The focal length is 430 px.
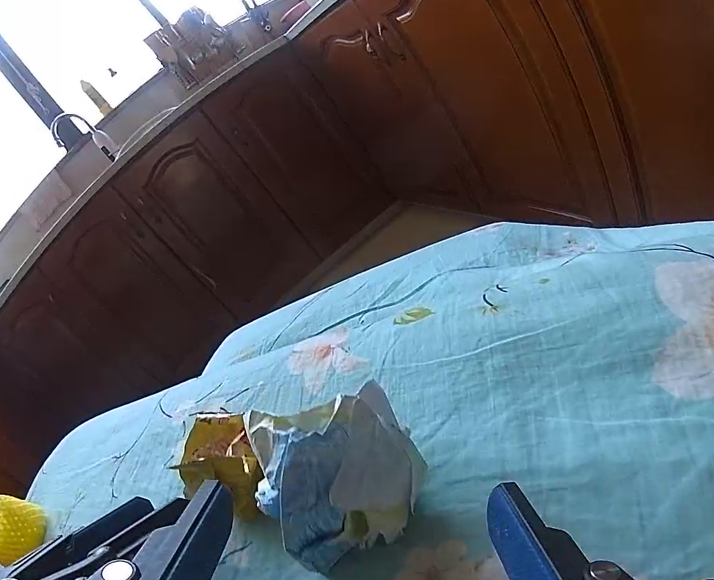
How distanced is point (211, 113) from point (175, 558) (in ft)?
4.416

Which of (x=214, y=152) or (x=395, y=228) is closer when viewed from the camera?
(x=214, y=152)

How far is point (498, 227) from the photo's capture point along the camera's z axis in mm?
381

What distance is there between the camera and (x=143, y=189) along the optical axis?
1185 mm

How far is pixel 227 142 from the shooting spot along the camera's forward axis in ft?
4.065

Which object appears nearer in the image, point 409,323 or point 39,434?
point 409,323

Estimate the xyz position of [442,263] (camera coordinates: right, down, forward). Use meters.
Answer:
(0.074, -0.024, 0.369)

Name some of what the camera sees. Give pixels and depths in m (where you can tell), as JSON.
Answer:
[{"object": "yellow bumpy ball", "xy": [10, 525], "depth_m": 0.290}, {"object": "yellow wrapper", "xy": [218, 460]}]

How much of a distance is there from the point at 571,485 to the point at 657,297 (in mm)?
94

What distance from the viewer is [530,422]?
0.502 feet

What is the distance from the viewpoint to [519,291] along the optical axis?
0.211m

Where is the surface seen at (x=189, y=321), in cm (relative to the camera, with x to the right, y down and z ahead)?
(-55.9, 9.1, 134.7)

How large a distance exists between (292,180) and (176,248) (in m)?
0.425

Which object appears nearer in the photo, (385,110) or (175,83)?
(385,110)

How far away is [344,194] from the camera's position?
1.412 metres

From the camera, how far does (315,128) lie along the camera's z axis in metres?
1.317

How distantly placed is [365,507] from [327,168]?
52.12 inches

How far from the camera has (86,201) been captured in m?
1.127
